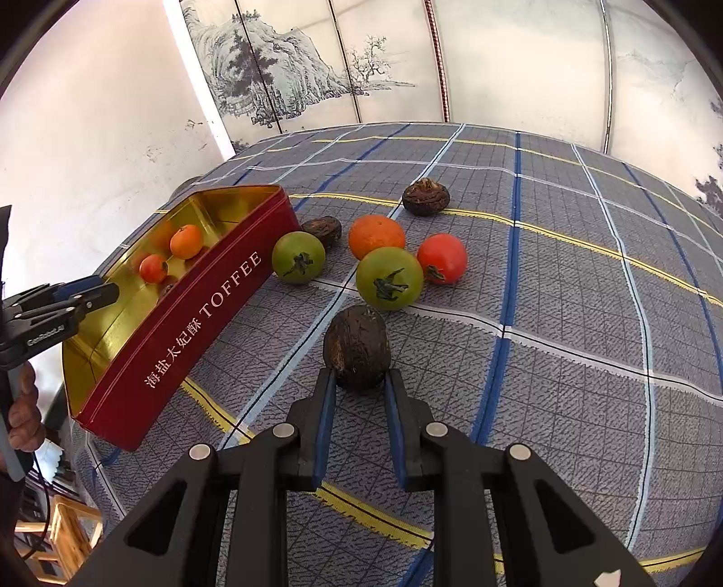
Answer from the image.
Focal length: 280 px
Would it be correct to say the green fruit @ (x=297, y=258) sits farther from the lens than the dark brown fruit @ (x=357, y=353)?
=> yes
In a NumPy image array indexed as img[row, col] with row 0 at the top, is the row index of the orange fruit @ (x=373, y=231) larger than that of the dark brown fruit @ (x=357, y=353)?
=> no
